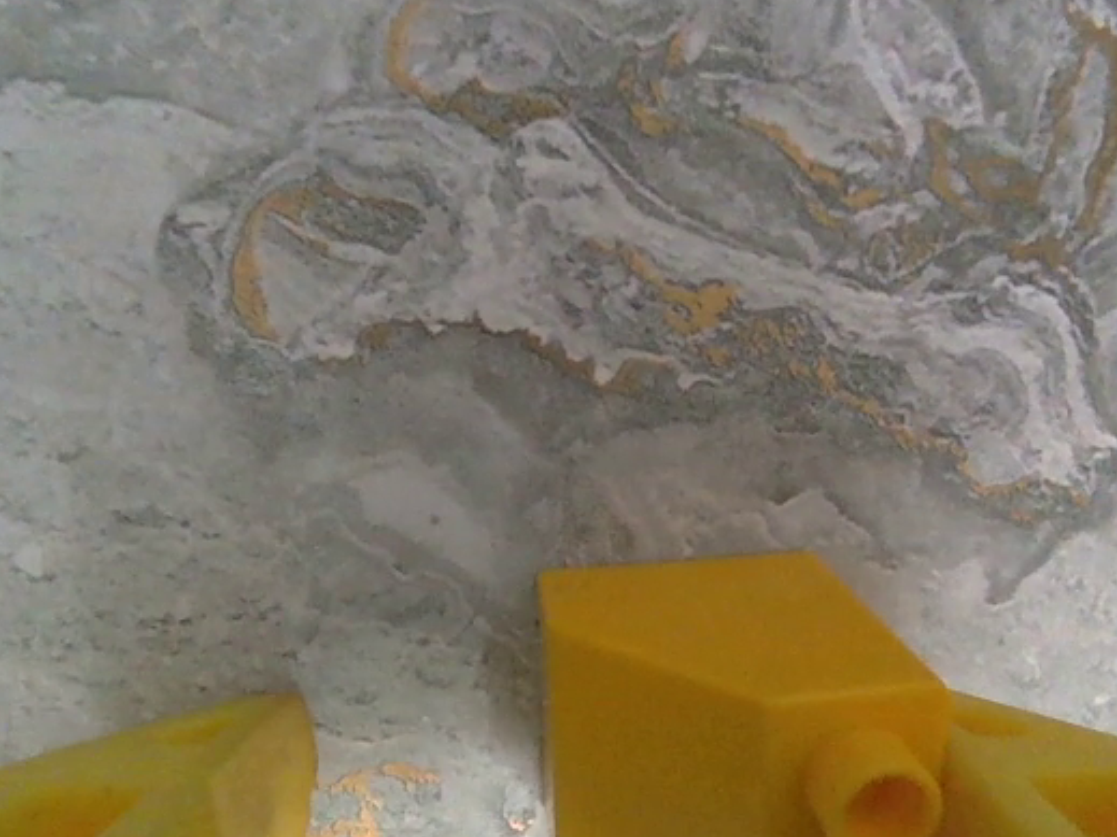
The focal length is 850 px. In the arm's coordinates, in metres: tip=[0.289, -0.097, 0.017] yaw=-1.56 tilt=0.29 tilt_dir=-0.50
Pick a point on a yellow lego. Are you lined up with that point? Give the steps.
Yellow lego: at (732, 739)
Going straight down, the gripper lands at: (582, 732)
Error right in the image ~ 0.009 m
Error up in the image ~ 0.013 m
Image right, in the arm's axes = (cos(yaw), sin(yaw)) = (cos(-1.56), sin(-1.56)) = (0.011, -1.000)
Image up, in the arm's axes = (-sin(yaw), cos(yaw)) = (1.000, 0.011)
Move = error right * image right + error up * image up = 0.009 * (0.011, -1.000) + 0.013 * (1.000, 0.011) = (0.013, -0.009) m
Target = tip + move = (0.289, -0.097) + (0.013, -0.009) = (0.302, -0.106) m
Distance to move = sqrt(0.013**2 + (-0.009)**2) = 0.016 m
Lined up (within 0.02 m)? 0.016 < 0.02, so yes
